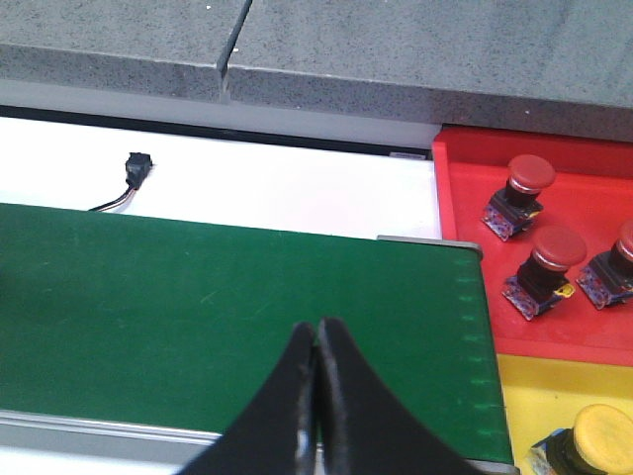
Q: Which way is the yellow button at pixel x=603, y=429 from the hand, and how far along each of the hand's axes (millimeters)? Just the number. Use signs: + is right and up and forward.
A: [157, -131, 119]
Q: How far should the fingers shift up or down, in the wrist frame, to be in line with the yellow plastic tray at pixel x=546, y=391 (millimeters)? Just the number. Count up as positive.
A: -171
Q: Estimate how far the yellow plastic tray at pixel x=546, y=391 sits to the left or right of the gripper tips. (Unit: millimeters) Just the number. Count right as positive.
A: 168
Q: Report the distance the yellow plastic tray at pixel x=546, y=391 lies ahead of the fingertips along the gripper's heading. (Unit: millimeters) Just the number.
A: 201
